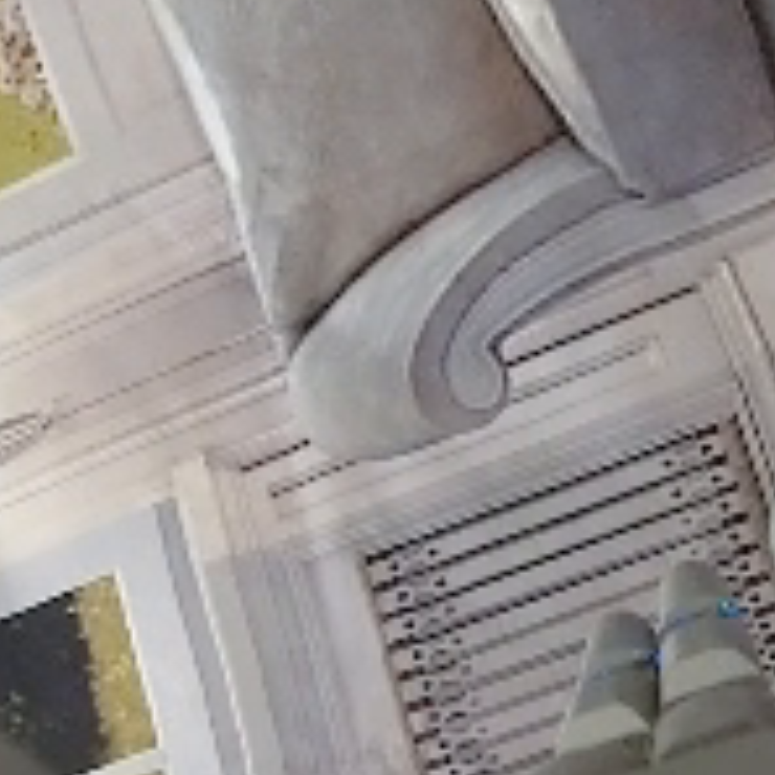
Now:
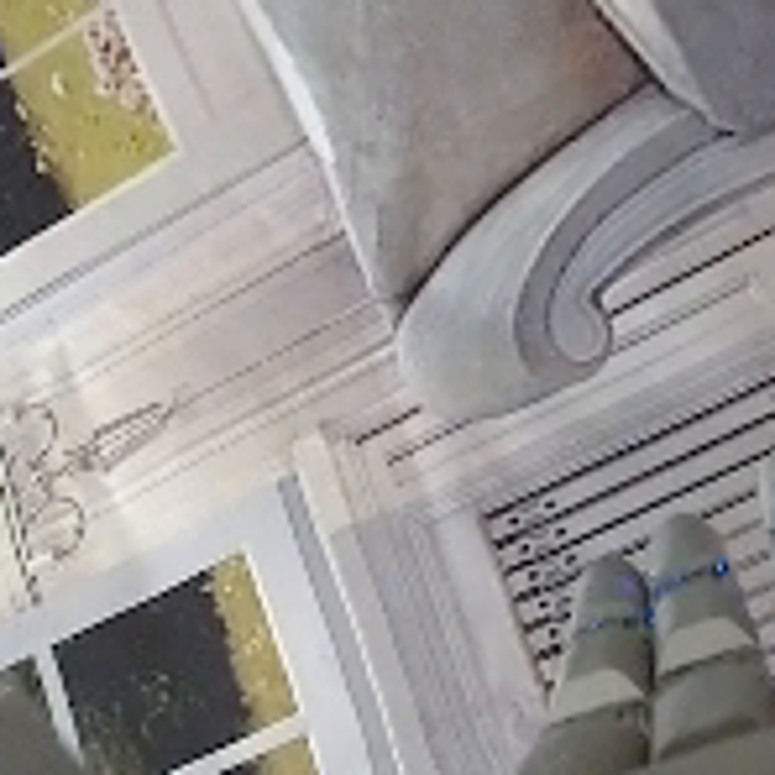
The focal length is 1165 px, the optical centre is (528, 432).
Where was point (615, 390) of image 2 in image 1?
[507, 441]
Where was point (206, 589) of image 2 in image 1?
[71, 610]
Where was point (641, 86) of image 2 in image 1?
[555, 138]
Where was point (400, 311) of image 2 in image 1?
[295, 341]
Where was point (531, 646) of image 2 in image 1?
[403, 697]
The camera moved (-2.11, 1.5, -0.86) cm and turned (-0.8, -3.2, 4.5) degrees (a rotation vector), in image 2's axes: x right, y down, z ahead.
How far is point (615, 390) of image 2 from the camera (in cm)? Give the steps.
Match in image 1: (507, 441)
Lens distortion: small
With the camera's turn undone = (507, 441) rotated by (0.8, 3.2, -4.5) degrees = (572, 424)
Disparity in x = 572 - 615 = -43 px
Pixels from centre = 572 - 528 = 44 px
Depth = (focal length * move right - pixels from centre * move ahead) / disparity = (1165 * (-2.11) - 44 * (-0.86)) / (-43) = (-2458.15 - (-37.84)) / (-43) = -2420.31 / (-43) = 56.3 cm
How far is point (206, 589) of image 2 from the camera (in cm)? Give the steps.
Match in image 1: (71, 610)
Lens distortion: small, but non-square pixels can throw off triangulation
Depth ≈ 59.7 cm
